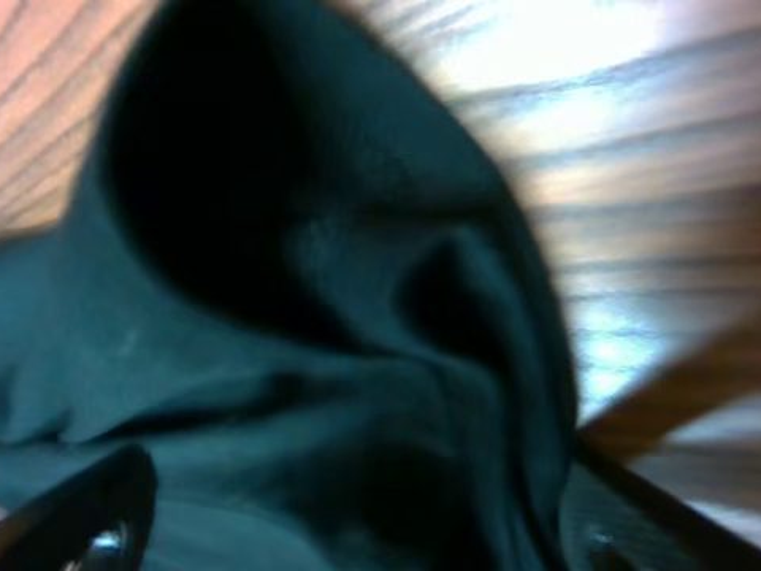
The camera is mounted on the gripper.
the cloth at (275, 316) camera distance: 4 inches
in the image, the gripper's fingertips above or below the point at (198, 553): above
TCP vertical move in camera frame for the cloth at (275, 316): up
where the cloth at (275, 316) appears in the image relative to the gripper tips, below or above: above
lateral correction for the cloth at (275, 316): left
